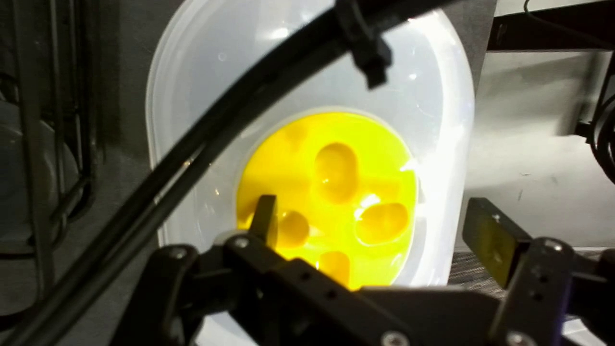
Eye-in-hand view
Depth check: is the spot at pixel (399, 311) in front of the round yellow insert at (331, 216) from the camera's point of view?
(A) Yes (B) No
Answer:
A
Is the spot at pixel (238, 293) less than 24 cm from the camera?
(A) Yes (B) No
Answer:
A
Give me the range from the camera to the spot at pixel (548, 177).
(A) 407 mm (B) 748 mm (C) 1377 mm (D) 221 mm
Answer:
C
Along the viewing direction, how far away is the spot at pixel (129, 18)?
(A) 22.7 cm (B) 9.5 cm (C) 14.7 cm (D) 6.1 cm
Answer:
A
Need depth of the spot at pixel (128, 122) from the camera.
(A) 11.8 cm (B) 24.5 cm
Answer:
B
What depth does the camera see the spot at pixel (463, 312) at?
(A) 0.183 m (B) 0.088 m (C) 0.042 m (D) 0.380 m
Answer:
B
